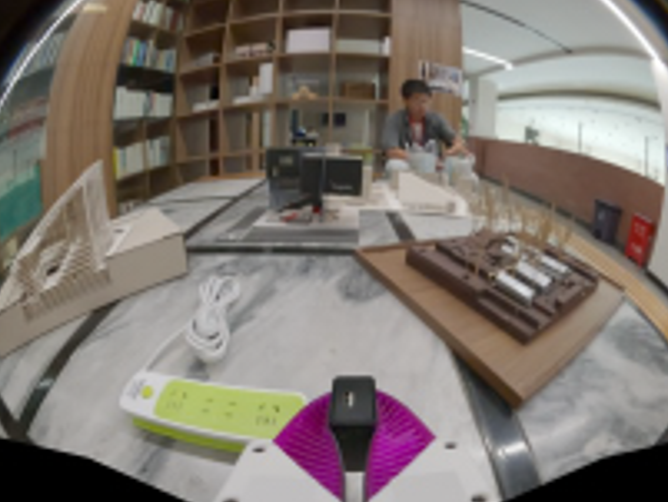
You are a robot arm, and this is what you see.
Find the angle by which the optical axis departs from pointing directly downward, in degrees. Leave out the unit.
67
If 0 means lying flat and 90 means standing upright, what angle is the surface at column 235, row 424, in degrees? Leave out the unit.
1
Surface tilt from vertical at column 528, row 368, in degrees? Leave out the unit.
90
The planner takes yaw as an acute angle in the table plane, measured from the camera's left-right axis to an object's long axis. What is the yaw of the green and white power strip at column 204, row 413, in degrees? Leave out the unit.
1
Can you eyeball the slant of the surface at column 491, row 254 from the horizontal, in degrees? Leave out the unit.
2
